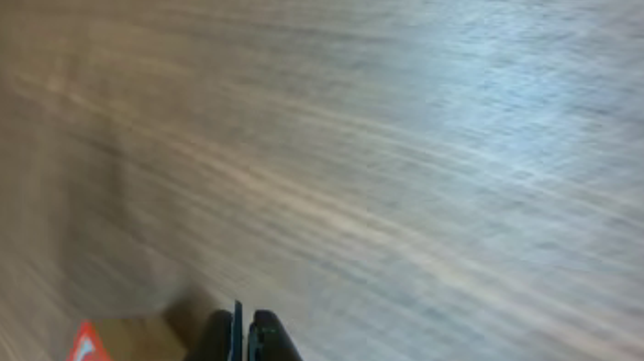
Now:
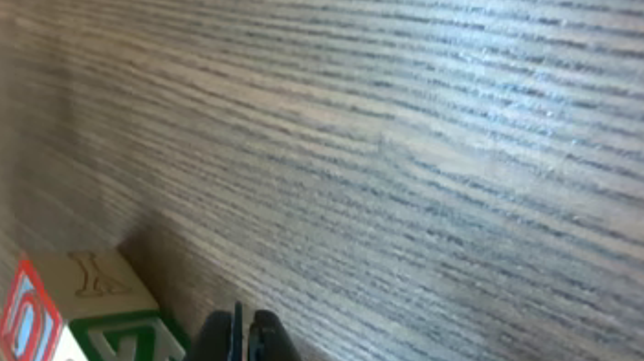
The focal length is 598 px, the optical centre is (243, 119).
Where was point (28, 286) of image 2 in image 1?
[89, 348]
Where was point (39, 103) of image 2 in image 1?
[90, 174]
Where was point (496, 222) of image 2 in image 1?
[479, 330]
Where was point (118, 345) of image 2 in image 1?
out of view
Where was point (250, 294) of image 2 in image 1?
out of view
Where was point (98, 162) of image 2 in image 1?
[145, 235]
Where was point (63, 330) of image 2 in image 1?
out of view
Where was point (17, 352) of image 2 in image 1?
out of view
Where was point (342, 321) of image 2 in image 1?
out of view
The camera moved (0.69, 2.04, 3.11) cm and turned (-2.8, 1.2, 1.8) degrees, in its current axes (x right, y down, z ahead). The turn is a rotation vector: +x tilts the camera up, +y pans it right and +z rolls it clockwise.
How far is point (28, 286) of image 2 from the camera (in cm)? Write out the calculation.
Same point in image 1: (89, 348)
Lens distortion: small
With the camera's turn undone = (89, 348) rotated by (2.8, -1.2, -1.8) degrees = (85, 321)
Shift in x = 85 - 28 = 57 px
Pixels from centre = 85 - 243 = -158 px
Depth = (focal length · move right - pixels from centre · move ahead) / shift = (598 · 0.69 - (-158) · 3.11) / 57 = (412.62 - (-491.38)) / 57 = 904 / 57 = 15.9 cm
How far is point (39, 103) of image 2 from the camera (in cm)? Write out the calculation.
Same point in image 1: (90, 174)
Lens distortion: small
With the camera's turn undone = (90, 174) rotated by (2.8, -1.2, -1.8) degrees = (78, 150)
Shift in y = 150 - 103 = 47 px
Pixels from centre = 150 - 119 = 31 px
Depth = (focal length · move down - pixels from centre · move ahead) / shift = (598 · 2.04 - 31 · 3.11) / 47 = (1219.92 - 96.41) / 47 = 1123.51 / 47 = 23.9 cm
